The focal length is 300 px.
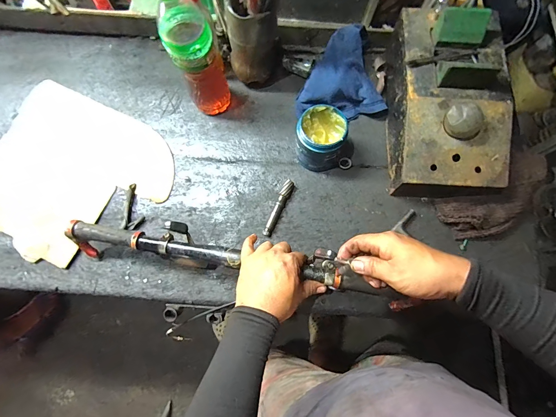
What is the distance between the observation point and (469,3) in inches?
21.51

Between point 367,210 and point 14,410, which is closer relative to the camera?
point 367,210

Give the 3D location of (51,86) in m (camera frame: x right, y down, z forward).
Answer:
(-0.515, -0.278, 0.672)

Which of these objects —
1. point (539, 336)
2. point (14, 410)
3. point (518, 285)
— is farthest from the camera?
point (14, 410)

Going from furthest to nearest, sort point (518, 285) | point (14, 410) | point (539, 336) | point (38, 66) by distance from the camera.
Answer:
point (14, 410)
point (38, 66)
point (518, 285)
point (539, 336)

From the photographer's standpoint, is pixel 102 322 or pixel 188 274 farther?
pixel 102 322

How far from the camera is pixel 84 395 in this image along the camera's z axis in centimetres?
124.5

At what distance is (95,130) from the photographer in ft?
2.106

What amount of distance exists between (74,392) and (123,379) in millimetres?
198

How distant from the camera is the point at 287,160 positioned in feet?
2.028

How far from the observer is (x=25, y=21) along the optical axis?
27.78 inches

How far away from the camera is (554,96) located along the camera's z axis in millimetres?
1265

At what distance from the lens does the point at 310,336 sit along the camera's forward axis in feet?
4.121

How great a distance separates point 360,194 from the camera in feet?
1.950

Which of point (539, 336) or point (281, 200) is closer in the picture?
point (539, 336)

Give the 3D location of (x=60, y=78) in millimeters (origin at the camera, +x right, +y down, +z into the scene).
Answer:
(-497, -297, 677)

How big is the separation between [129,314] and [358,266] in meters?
1.265

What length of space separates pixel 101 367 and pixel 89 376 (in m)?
0.060

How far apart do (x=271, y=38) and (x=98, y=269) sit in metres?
0.555

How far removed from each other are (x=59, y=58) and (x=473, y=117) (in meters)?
0.883

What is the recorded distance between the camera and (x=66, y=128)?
648 millimetres

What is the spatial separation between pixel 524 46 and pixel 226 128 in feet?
4.841

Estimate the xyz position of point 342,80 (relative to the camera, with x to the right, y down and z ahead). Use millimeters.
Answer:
(127, -254, 584)
